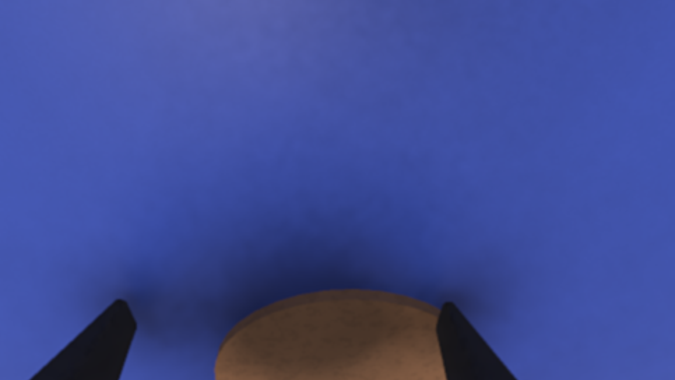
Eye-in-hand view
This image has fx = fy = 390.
[request] How much distance separates the camera from the coaster located at x=336, y=363? No need to be exact. Answer in a sentence.
[reply] From the viewpoint of this photo, the coaster located at x=336, y=363 is 6 in away.
[request] Please report the distance between the lens and the surface at x=234, y=35. No need to be exact. Answer in a sentence.
[reply] From the lens, the surface at x=234, y=35 is about 3 in away.
[request] How far is the coaster located at x=336, y=363 to the surface at x=282, y=333? No need to be exact. Answer in a sentence.
[reply] The actual distance between the coaster located at x=336, y=363 and the surface at x=282, y=333 is close to 1 in.
